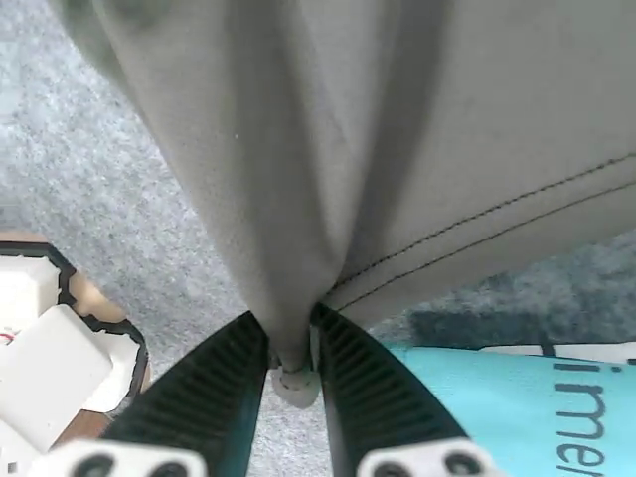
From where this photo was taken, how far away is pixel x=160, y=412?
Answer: 8.5 cm
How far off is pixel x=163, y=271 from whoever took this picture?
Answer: 20.8 cm
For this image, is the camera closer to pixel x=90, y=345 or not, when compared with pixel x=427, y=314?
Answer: no
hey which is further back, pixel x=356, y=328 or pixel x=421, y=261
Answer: pixel x=421, y=261
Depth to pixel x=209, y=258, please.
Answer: 19.7 cm
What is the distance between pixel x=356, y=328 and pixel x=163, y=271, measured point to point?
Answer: 12.2 cm
